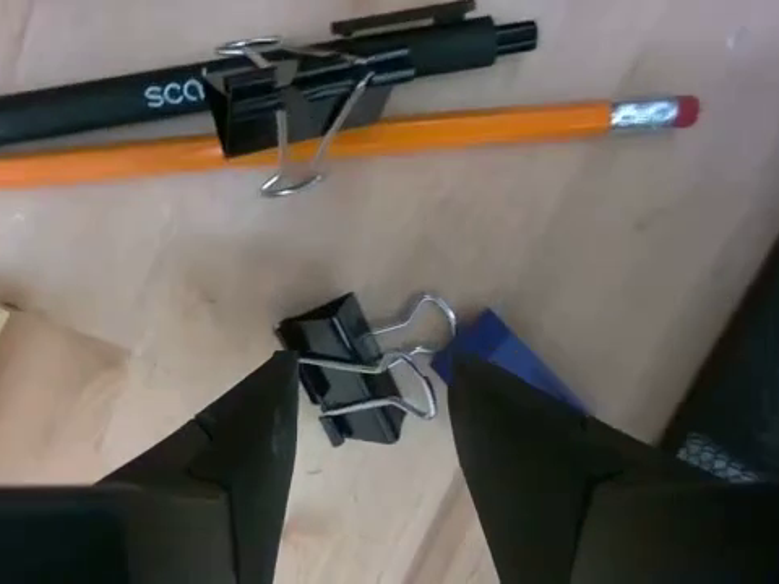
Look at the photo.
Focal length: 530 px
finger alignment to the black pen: Right by 1.5 centimeters, up by 6.6 centimeters.
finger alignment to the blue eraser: Right by 2.6 centimeters, up by 0.1 centimeters.
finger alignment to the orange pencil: Right by 4.1 centimeters, up by 5.0 centimeters.
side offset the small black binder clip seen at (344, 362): Left by 0.8 centimeters.
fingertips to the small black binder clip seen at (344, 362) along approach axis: 1.2 centimeters.
